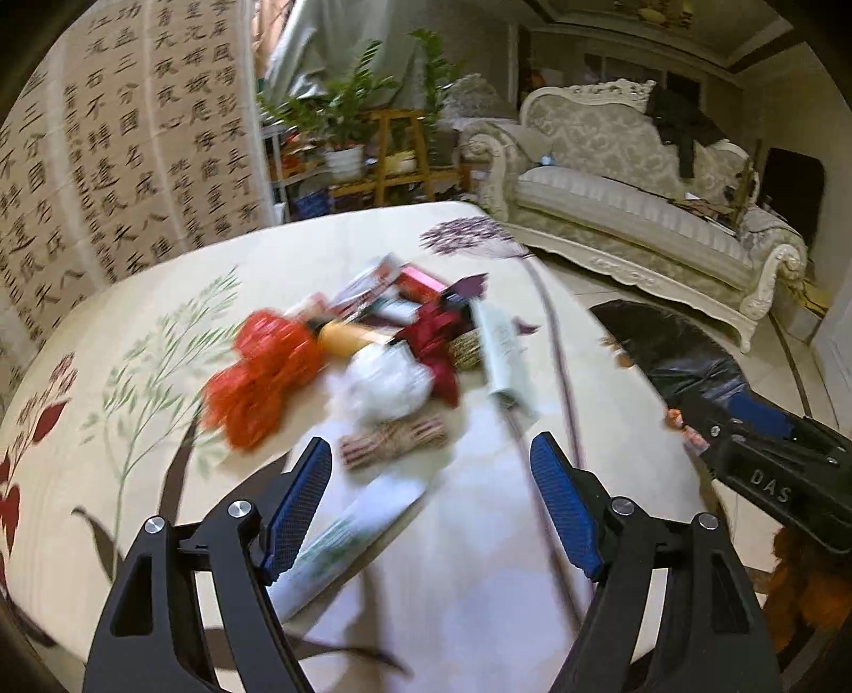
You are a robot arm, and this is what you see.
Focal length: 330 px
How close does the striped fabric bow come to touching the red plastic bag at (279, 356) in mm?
42 mm.
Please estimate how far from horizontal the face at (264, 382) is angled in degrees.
56°.
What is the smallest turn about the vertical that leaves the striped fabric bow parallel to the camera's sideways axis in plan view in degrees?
16°.
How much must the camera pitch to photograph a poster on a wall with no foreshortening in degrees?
42°.
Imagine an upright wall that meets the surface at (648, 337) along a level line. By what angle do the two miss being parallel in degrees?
22°.
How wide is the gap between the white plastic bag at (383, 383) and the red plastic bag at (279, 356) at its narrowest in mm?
35 mm.
